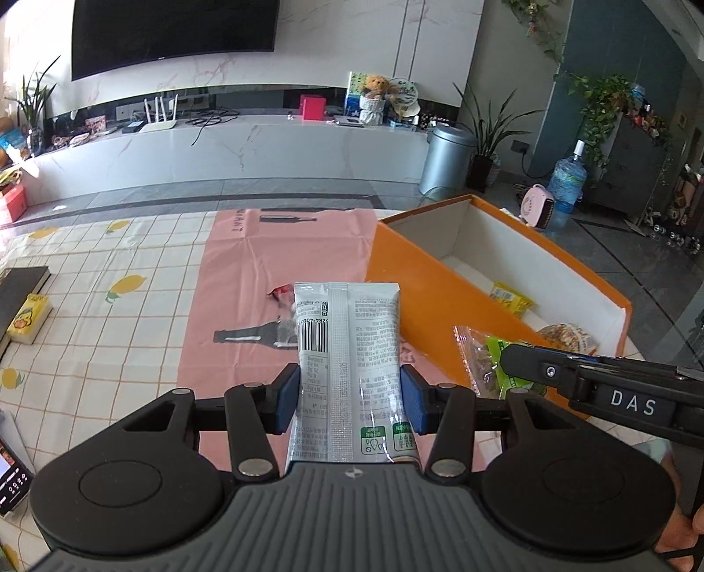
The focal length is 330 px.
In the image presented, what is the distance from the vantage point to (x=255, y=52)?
4.428ft

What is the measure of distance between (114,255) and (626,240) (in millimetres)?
3153

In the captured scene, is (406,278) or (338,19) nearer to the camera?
(406,278)

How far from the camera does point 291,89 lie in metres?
1.590

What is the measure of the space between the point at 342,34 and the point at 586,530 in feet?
6.502

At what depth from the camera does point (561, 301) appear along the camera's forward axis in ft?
1.347

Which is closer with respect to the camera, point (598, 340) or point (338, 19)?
point (598, 340)

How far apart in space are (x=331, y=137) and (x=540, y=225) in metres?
1.267

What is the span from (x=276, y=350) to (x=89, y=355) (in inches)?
9.08

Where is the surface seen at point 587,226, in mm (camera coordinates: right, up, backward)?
(1768, 510, -1991)

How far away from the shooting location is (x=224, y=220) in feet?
1.715

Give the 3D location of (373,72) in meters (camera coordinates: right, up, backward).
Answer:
(0.112, 1.270, -1.569)

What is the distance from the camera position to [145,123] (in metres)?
1.371

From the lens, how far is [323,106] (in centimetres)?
158.5

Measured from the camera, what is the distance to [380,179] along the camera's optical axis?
1803 millimetres

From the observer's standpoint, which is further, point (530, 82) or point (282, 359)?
point (530, 82)

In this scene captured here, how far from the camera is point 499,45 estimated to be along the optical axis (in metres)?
1.519

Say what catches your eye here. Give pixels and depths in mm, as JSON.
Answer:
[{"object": "table", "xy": [110, 263], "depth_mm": 403}]
